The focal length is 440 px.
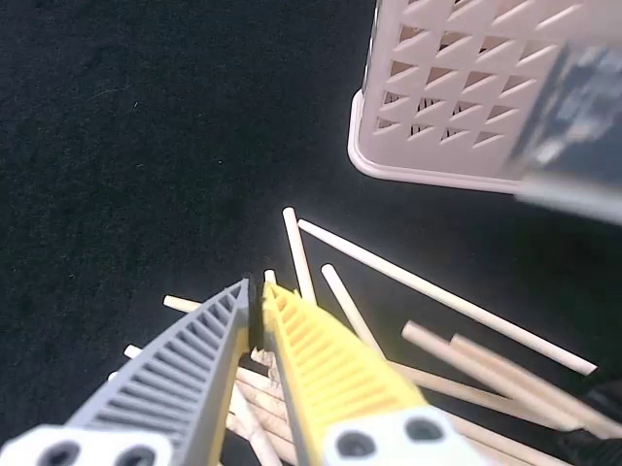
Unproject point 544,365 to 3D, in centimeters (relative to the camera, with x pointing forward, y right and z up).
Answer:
(18.6, 10.3, -5.8)

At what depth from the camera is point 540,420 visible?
0.563 feet

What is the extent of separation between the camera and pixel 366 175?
240 millimetres

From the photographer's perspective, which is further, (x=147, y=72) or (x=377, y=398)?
(x=147, y=72)

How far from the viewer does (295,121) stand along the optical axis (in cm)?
26.0

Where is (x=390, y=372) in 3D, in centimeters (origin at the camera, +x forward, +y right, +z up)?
(9.4, 1.9, -3.1)

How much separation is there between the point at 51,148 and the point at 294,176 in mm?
133

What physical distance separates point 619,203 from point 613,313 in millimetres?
63

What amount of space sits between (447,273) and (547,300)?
0.046 metres

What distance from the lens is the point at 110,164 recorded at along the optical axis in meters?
0.236

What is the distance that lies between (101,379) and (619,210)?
0.259m

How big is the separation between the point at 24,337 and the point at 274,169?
0.453 ft

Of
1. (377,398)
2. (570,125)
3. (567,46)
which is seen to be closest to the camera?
(377,398)

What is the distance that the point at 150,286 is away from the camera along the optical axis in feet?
0.650

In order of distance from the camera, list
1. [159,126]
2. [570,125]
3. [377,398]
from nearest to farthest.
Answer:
1. [377,398]
2. [570,125]
3. [159,126]

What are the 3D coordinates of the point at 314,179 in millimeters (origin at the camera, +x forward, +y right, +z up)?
(237, 8, 26)

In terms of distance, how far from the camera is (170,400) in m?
0.086

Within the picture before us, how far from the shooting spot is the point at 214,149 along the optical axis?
245 millimetres

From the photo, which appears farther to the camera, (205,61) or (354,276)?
(205,61)

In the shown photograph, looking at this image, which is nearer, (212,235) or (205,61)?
(212,235)

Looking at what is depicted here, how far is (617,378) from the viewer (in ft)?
0.606

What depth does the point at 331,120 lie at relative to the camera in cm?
26.2

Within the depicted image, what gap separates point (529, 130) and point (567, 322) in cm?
8.8
